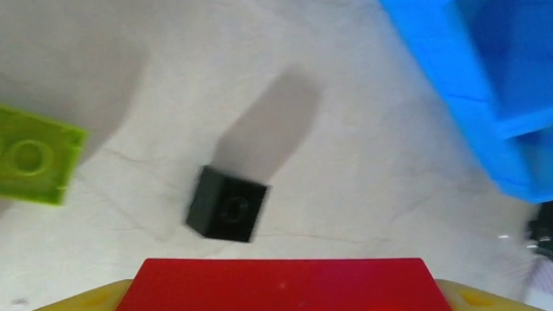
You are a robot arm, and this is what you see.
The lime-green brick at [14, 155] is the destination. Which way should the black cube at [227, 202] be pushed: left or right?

left

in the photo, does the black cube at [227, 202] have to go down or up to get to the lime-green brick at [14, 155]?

up

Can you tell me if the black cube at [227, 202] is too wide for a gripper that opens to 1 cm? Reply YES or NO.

YES

